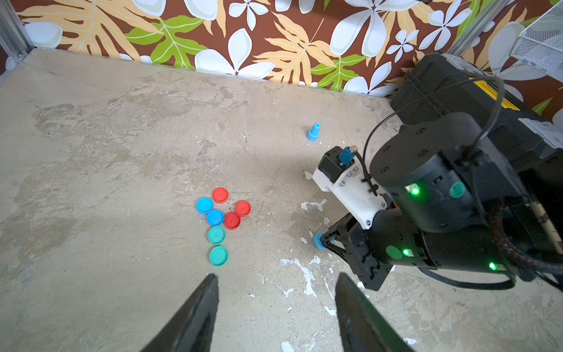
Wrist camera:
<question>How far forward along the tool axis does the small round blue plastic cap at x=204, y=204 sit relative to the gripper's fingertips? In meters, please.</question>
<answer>0.204</answer>
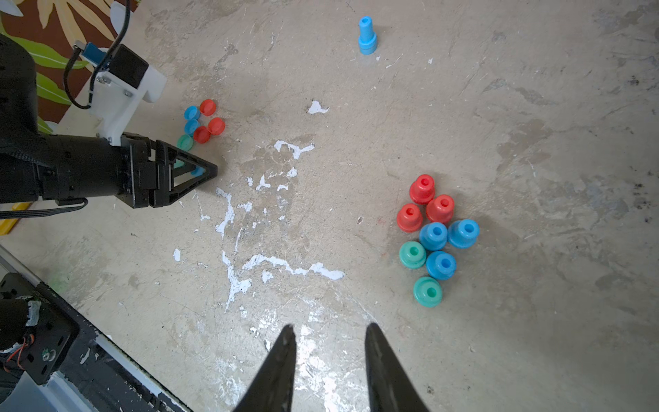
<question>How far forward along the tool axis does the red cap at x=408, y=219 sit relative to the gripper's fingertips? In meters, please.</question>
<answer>0.134</answer>
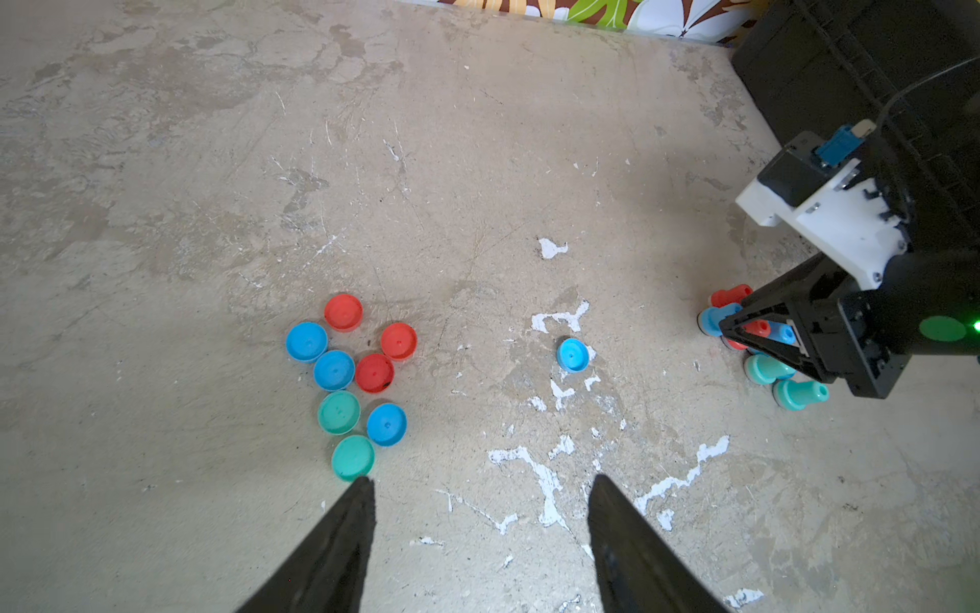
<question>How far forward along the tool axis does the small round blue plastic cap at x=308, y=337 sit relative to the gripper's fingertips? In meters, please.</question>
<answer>0.140</answer>
